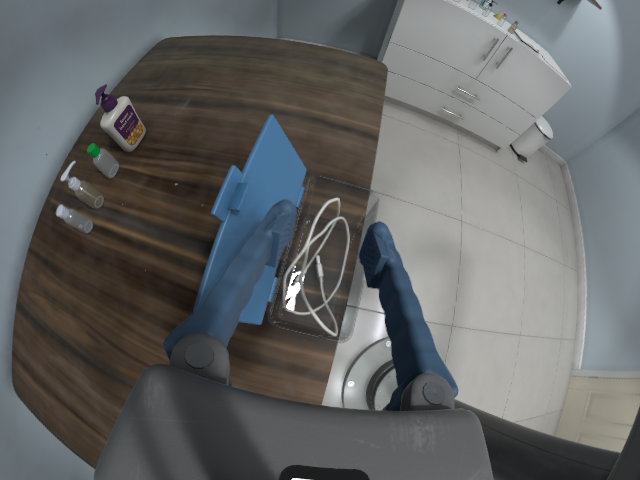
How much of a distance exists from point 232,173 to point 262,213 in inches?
1.94

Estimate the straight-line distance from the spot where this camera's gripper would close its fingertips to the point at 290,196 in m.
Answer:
0.087

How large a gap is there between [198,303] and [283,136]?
161 millimetres

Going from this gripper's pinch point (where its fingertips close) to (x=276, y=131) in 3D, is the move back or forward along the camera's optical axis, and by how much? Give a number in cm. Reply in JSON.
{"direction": "forward", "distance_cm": 2.9}

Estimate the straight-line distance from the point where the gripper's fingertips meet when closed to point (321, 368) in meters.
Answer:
0.251

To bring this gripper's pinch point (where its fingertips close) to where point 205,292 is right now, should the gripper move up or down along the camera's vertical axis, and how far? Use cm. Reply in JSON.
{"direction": "down", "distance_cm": 4.1}

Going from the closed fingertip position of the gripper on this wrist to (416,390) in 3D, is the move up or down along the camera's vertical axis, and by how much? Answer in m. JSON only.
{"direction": "down", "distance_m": 0.055}

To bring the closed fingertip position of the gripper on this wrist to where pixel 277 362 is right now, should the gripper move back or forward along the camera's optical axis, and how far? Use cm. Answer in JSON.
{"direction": "forward", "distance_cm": 15.5}

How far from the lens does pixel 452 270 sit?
3.978 ft

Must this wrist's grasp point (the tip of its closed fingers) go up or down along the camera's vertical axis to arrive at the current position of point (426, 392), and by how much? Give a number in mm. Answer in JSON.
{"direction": "down", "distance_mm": 56}

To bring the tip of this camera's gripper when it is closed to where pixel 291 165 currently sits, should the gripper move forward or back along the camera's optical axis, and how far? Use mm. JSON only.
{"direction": "forward", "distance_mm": 63}

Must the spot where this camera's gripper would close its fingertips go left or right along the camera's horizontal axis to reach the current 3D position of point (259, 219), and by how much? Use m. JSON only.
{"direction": "left", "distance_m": 0.056}

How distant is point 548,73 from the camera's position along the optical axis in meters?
0.752

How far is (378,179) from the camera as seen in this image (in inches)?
51.51

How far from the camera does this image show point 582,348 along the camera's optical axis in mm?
1072

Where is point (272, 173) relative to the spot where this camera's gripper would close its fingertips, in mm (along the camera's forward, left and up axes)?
(34, 48, 53)

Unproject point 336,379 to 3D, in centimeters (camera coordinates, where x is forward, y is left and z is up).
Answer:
(100.4, -7.4, -62.6)

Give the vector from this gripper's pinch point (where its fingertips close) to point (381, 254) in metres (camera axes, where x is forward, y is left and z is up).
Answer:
(-0.036, -0.029, -0.014)

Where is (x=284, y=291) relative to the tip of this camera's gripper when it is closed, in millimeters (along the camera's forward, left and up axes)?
(119, 49, -67)

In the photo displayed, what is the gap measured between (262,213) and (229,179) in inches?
1.93
